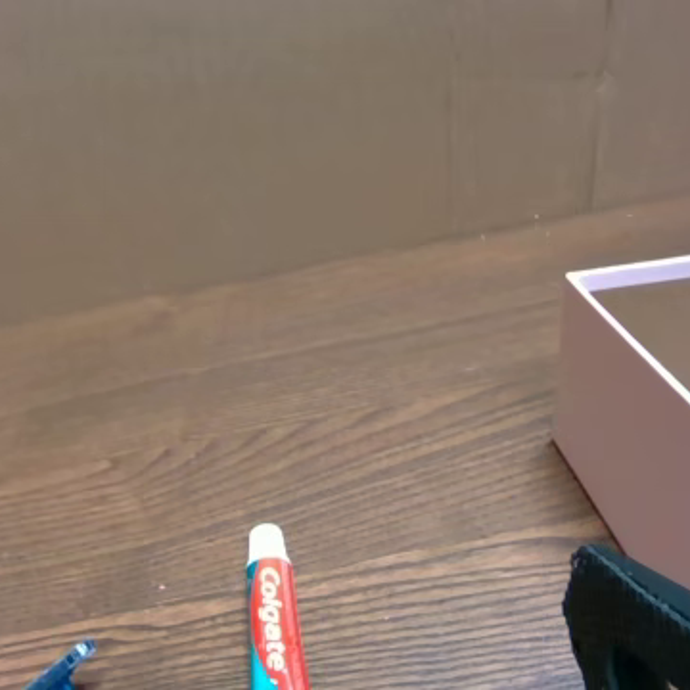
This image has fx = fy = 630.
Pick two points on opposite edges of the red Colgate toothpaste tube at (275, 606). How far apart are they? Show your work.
Real size ≈ 2.0 cm
Edges: (250, 607), (296, 606)
Size in the image = √((296 - 250)² + (607 - 606)²) = 46 px
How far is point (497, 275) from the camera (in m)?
0.536
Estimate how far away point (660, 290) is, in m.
0.298
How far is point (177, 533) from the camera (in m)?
0.335
